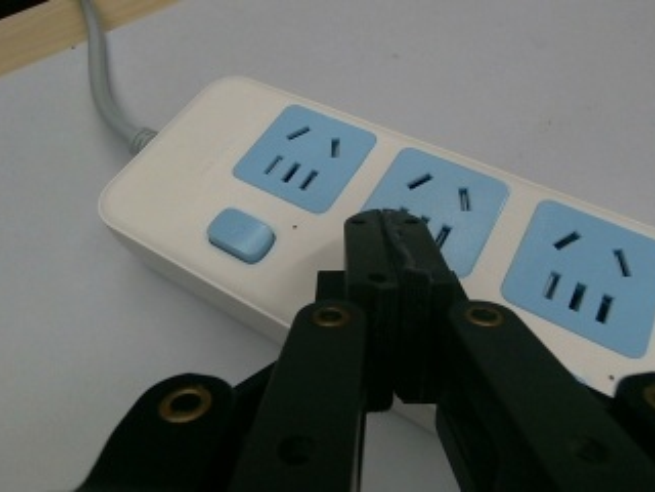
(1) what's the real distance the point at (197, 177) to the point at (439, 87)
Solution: about 11.0 centimeters
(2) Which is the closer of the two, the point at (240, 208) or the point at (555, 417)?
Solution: the point at (555, 417)
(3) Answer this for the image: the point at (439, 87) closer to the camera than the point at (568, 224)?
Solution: no
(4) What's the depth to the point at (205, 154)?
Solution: about 14.1 centimeters
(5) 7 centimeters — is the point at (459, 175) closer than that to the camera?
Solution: no
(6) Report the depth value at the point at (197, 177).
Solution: about 13.7 centimeters
